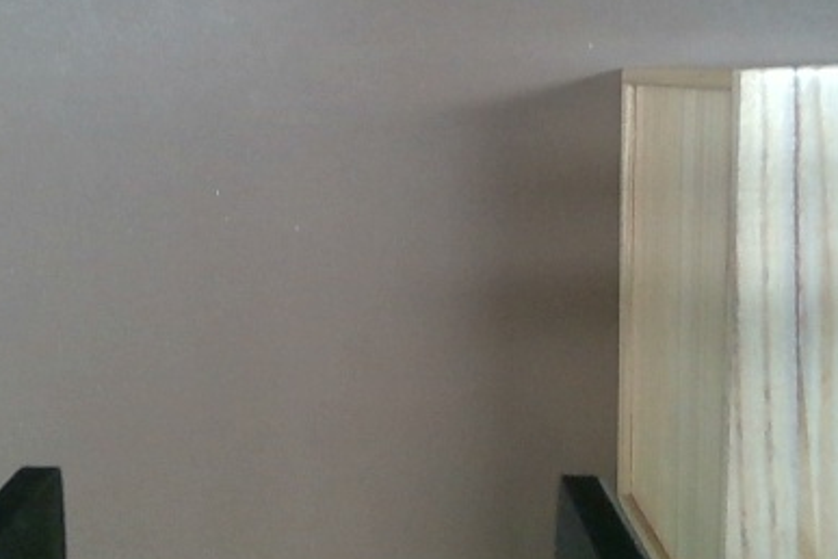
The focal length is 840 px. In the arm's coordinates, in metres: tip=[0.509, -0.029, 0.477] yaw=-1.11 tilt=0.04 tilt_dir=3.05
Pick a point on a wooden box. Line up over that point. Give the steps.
Wooden box: pixel (836, 456)
Where the gripper would land: (365, 209)
Offset right in the picture ≈ 0.255 m
Offset up in the picture ≈ -0.111 m
Picture right, in the arm's axes = (cos(yaw), sin(yaw)) = (cos(-1.11), sin(-1.11)) = (0.445, -0.896)
Picture up, in the arm's axes = (-sin(yaw), cos(yaw)) = (0.896, 0.445)
Move = offset right × picture right + offset up × picture up = 0.255 × (0.445, -0.896) + (-0.111) × (0.896, 0.445) = (0.014, -0.278) m
New position = tip + move = (0.509, -0.029) + (0.014, -0.278) = (0.523, -0.307) m
Distance to move = √(0.014² + (-0.278)²) = 0.278 m
Lined up to begin with (within 0.02 m)? 0.278 ≥ 0.02, so no
